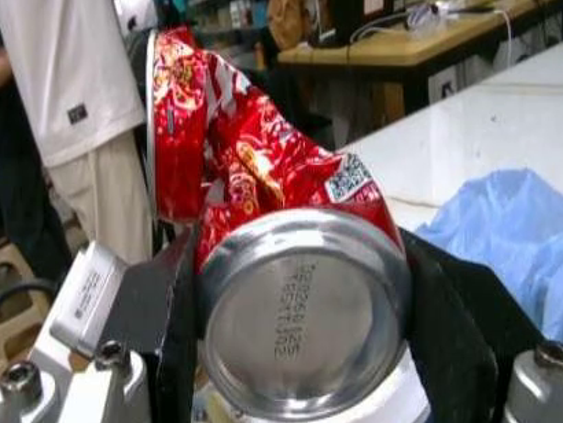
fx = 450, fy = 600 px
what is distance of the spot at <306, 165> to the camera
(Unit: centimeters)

13.2 centimeters

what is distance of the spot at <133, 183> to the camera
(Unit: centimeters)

126.6 centimeters

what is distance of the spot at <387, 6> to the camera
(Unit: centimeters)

190.3 centimeters

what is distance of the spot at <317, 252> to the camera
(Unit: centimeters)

11.0 centimeters

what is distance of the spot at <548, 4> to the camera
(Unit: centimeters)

161.9 centimeters

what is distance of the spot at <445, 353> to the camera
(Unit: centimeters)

10.4 centimeters

